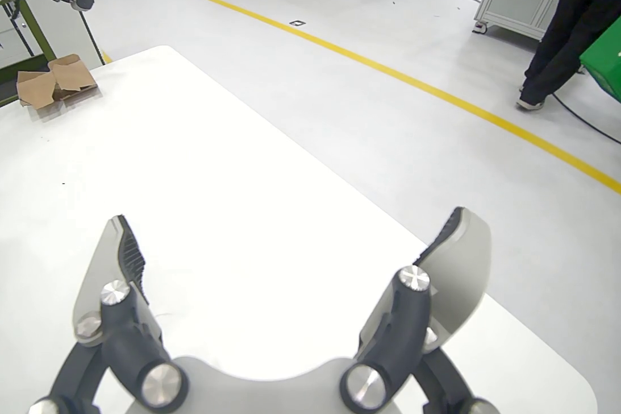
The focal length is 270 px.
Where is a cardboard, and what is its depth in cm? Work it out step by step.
Location: (70, 77)
Opposite edges: (18, 94), (87, 68)
Size in the image = √((87 - 18)² + (94 - 68)²) = 74 px
Actual size ≈ 13.9 cm
Distance = focal length · actual size / size in the image = 270 · 13.9 / 74 = 50.7 cm
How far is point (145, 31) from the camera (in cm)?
192.5
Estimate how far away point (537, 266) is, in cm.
93.8
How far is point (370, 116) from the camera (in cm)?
152.8
